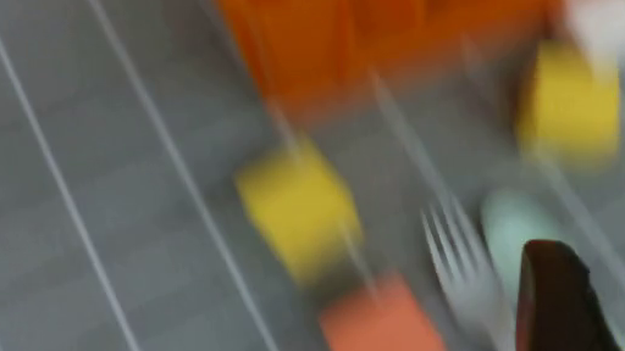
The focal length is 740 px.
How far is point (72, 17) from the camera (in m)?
0.343
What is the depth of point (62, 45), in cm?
33.7
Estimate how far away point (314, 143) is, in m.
0.354
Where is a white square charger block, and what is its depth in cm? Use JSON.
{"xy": [608, 21], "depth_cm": 38.1}
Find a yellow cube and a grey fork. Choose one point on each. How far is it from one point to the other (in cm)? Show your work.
Yellow cube: pixel (568, 109), depth ~ 36.6 cm
Grey fork: pixel (479, 301), depth ~ 34.2 cm
Difference in the image plane ~ 10.1 cm
Depth difference = 36.6 - 34.2 = 2.4 cm
Distance = sqrt(difference in the image plane**2 + depth difference**2) = sqrt(10.1**2 + 2.4**2) = 10.4 cm
